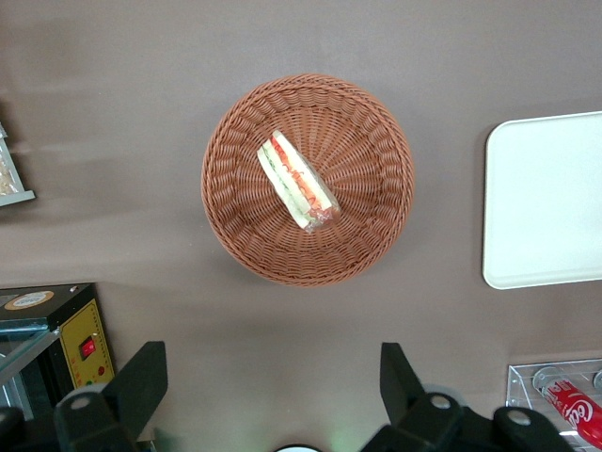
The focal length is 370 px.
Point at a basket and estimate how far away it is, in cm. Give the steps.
Position in the image: (236, 227)
Endpoints: (201, 180), (413, 180)
Size in pixels = 413 - 201 = 212 px
Actual size ≈ 28.9 cm
Depth = focal length × actual size / size in pixels = 370 × 28.9 / 212 = 50.4 cm
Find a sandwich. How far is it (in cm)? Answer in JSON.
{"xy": [298, 180], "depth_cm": 45.6}
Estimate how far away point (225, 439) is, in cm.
68.9
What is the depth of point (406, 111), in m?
0.527
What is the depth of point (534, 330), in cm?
62.4
